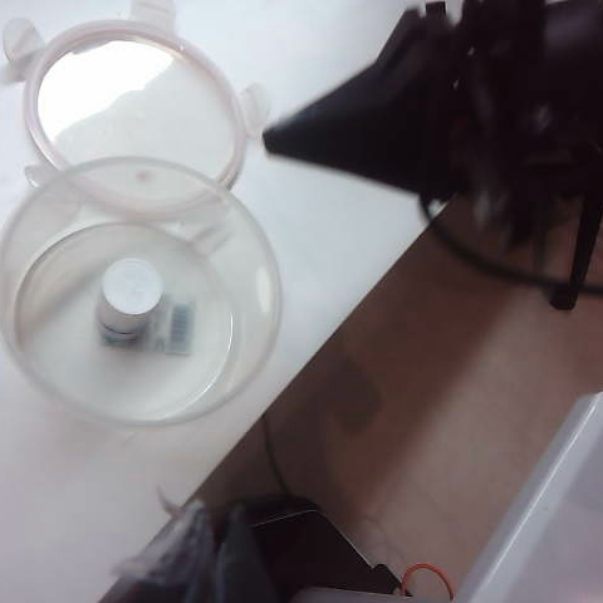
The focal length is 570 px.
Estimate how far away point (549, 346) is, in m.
1.547
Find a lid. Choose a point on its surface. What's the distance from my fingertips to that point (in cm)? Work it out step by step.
Where the fingertips would meet: pixel (221, 531), depth: about 9.5 cm
Lid: pixel (117, 88), depth: about 41.9 cm
Forward = object depth - fingertip depth = 41.9 - 9.5 = 32.4 cm
Right of the fingertips: about -10.7 cm
Down from the fingertips: about -19.5 cm
Straight-line distance = sqrt(forward^2 + right^2 + down^2) = sqrt(32.4^2 + (-10.7)^2 + (-19.5)^2) = 39.3 cm
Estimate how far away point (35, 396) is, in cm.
34.0
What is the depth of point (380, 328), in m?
1.369
